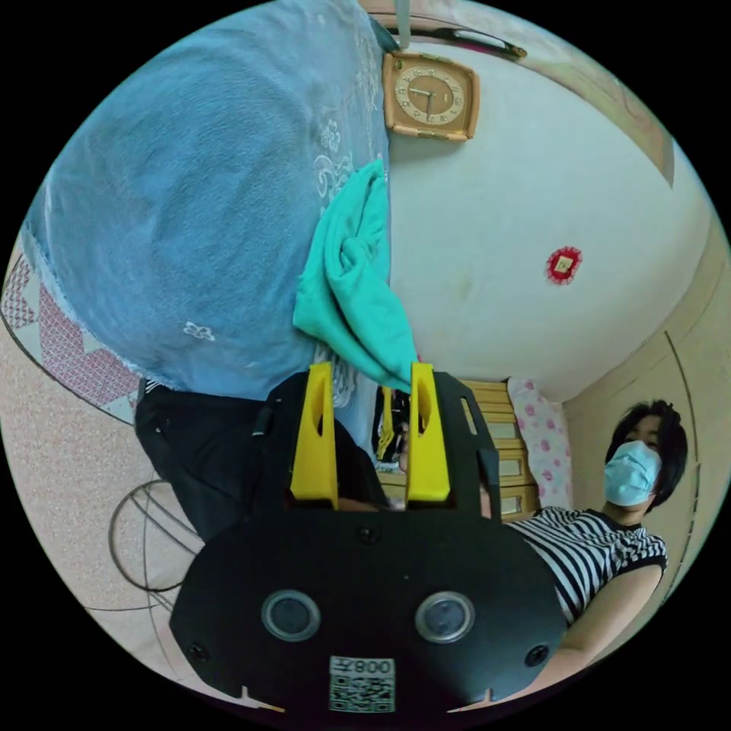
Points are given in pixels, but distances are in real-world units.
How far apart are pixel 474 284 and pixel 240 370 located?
62.97 inches

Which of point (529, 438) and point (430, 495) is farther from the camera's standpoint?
point (529, 438)

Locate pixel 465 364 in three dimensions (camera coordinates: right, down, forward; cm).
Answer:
(108.8, -7.8, 227.0)

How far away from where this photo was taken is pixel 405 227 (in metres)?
1.081

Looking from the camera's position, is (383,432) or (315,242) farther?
(383,432)

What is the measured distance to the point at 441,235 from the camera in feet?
3.584

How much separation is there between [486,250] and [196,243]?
1.506 meters

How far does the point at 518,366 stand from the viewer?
216.0 centimetres

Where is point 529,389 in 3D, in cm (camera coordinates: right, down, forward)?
(206.1, 23.4, 228.4)

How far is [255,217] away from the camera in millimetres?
95

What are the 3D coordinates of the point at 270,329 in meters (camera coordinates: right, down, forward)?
(-0.078, -0.033, 0.156)

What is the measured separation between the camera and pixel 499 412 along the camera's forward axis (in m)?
2.248

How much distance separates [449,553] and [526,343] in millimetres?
2364

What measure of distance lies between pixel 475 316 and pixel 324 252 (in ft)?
5.828

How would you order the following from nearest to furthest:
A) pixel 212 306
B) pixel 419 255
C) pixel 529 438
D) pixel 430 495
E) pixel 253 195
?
pixel 430 495
pixel 253 195
pixel 212 306
pixel 419 255
pixel 529 438

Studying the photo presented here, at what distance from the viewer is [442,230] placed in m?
1.061

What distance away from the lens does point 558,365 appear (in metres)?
1.997

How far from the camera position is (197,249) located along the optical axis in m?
0.081

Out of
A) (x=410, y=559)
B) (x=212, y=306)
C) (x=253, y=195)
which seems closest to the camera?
(x=410, y=559)

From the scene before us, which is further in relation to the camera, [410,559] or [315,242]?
[315,242]

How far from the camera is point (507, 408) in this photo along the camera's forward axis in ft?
7.394

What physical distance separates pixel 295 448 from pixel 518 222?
151.6cm
